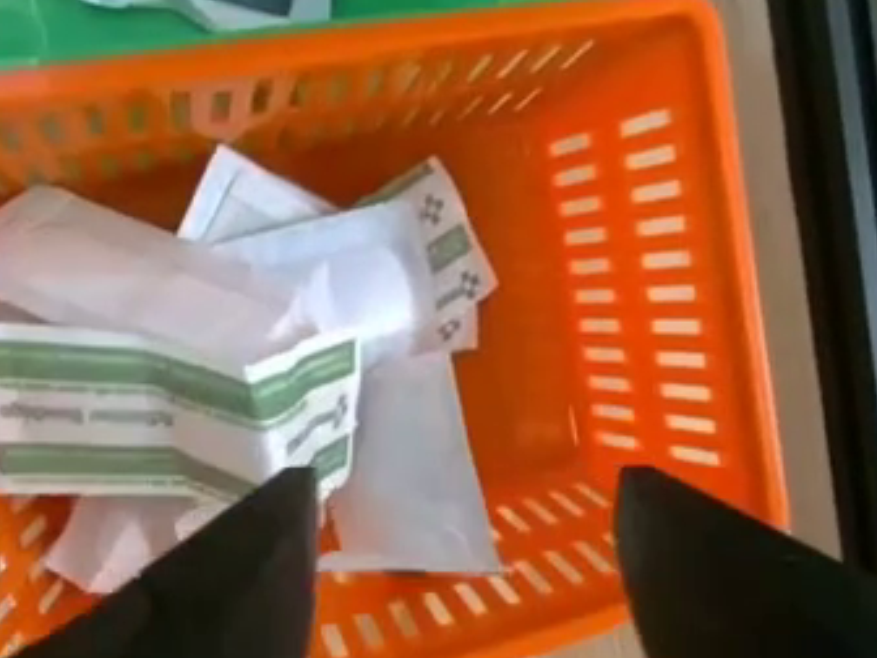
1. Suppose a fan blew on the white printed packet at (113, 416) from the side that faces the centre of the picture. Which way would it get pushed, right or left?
Left
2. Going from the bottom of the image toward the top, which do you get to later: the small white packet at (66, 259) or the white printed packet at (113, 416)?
The small white packet
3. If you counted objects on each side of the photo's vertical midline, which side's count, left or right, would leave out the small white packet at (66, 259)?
Right
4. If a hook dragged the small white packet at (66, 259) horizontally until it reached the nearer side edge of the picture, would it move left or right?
Left
